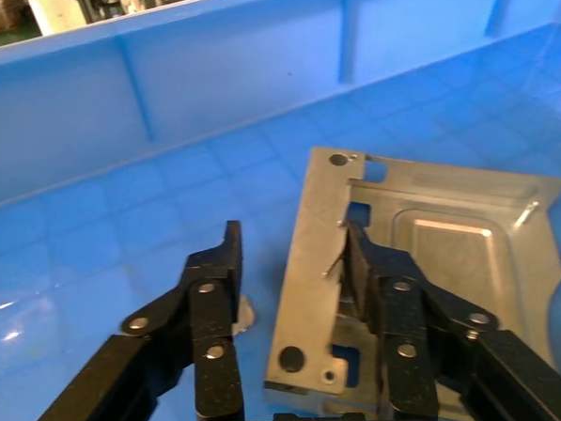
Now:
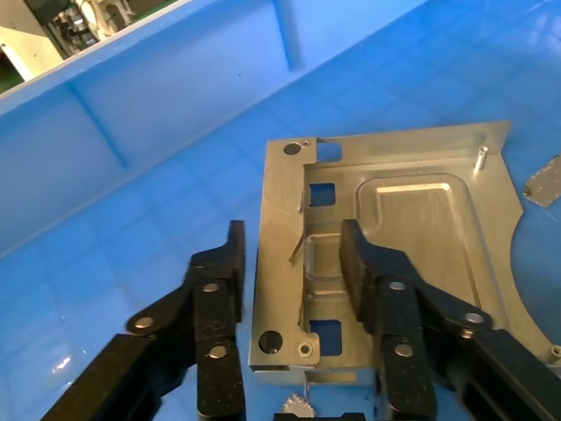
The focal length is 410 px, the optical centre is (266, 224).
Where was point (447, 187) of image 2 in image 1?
[488, 234]
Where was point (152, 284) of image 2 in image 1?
[161, 269]
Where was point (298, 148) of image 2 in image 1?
[345, 160]
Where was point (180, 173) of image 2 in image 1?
[209, 160]
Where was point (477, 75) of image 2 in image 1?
[529, 129]
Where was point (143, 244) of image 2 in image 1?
[157, 225]
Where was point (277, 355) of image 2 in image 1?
[297, 376]
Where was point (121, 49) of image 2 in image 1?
[182, 16]
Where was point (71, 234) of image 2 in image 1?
[81, 198]
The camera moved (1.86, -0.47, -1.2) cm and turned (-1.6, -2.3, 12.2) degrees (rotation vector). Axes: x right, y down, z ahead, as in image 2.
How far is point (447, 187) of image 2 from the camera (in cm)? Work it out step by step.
Match in image 1: (488, 234)
Lens distortion: small
Corrected for the turn = (488, 234) rotated by (1.6, 2.3, -12.2) degrees = (506, 173)
Shift in x = 506 - 447 = 59 px
Pixels from centre = 506 - 266 = 240 px
Depth = (focal length * move right - pixels from centre * move ahead) / shift = (410 * 1.86 - 240 * (-1.2)) / 59 = (762.6 - (-288)) / 59 = 1050.6 / 59 = 17.8 cm
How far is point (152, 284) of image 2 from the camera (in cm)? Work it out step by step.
Match in image 1: (161, 269)
Lens distortion: small
Corrected for the turn = (161, 269) rotated by (1.6, 2.3, -12.2) degrees = (189, 276)
Shift in x = 189 - 152 = 37 px
Pixels from centre = 189 - 266 = -77 px
Depth = (focal length * move right - pixels from centre * move ahead) / shift = (410 * 1.86 - (-77) * (-1.2)) / 37 = (762.6 - 92.4) / 37 = 670.2 / 37 = 18.1 cm
